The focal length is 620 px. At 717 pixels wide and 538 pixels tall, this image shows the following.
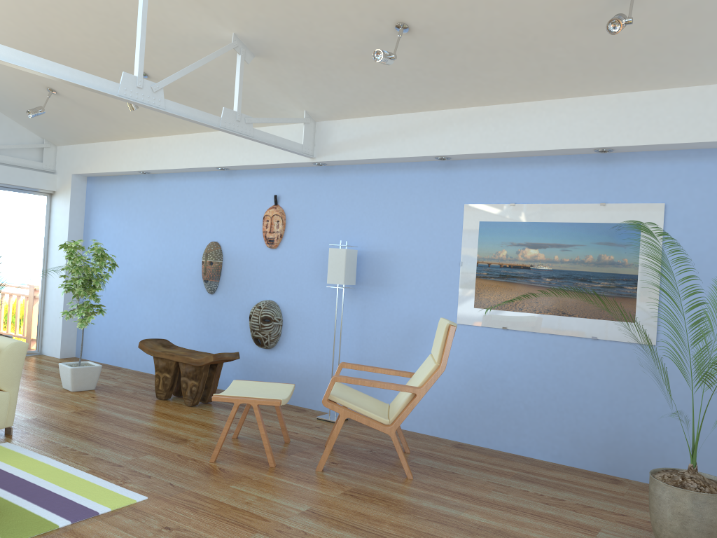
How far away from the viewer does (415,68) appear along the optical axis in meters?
4.39

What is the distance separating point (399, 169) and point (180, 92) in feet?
6.96

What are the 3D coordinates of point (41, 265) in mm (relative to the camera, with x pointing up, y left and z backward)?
(38, 3867, -7578)

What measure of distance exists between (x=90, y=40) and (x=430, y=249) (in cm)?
330

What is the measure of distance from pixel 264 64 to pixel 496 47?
1.83m

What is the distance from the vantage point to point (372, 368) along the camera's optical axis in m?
4.45

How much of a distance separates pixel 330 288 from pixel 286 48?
206 cm

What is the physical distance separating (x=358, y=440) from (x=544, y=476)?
4.46 ft

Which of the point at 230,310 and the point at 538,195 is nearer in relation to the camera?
the point at 538,195

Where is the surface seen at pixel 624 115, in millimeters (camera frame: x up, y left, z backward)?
(1001, -1739, -4063)

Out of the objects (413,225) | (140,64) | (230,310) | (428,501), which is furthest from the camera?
(230,310)

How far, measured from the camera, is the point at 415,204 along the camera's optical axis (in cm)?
510

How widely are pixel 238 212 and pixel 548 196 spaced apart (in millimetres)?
3067

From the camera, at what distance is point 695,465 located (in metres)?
3.00

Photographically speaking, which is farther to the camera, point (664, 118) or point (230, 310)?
point (230, 310)

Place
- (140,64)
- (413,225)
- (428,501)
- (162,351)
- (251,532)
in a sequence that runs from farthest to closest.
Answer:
(162,351)
(413,225)
(140,64)
(428,501)
(251,532)

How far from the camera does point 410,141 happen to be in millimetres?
4919

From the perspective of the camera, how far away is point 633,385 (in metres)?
4.16

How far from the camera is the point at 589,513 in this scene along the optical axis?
3.48 m

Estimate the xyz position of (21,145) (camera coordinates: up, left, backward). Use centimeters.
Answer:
(144, 392, -722)

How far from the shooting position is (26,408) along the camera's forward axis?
498 cm

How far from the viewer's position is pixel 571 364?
173 inches

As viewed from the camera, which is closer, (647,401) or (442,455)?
(647,401)
